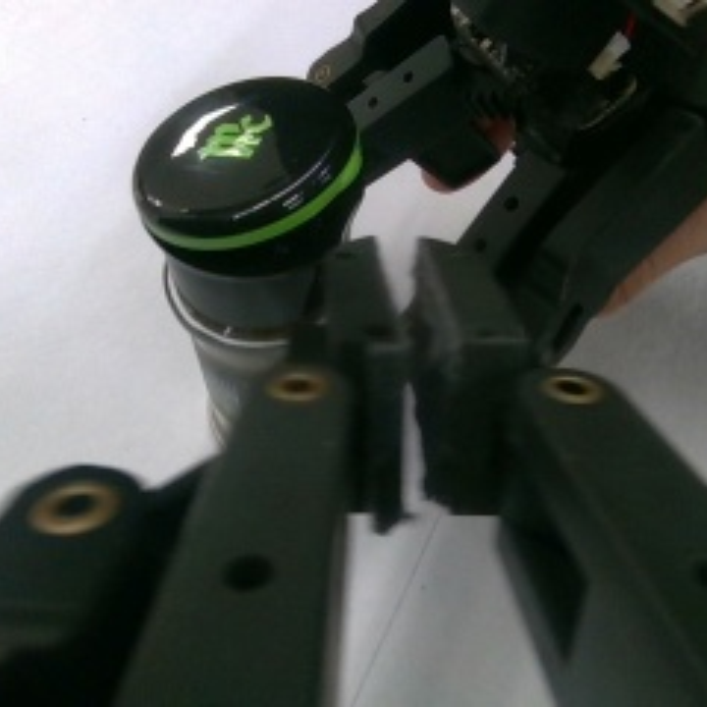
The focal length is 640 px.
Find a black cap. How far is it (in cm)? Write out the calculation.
Position in the image: (248, 187)
Opposite edges: (134, 178), (357, 178)
Size in pixels = 357 - 134 = 223 px
Real size: about 4.1 cm
Depth = focal length * real size / size in pixels = 640 * 4.1 / 223 = 11.8 cm
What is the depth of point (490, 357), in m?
0.085
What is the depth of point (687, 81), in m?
0.109
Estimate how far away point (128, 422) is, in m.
0.202
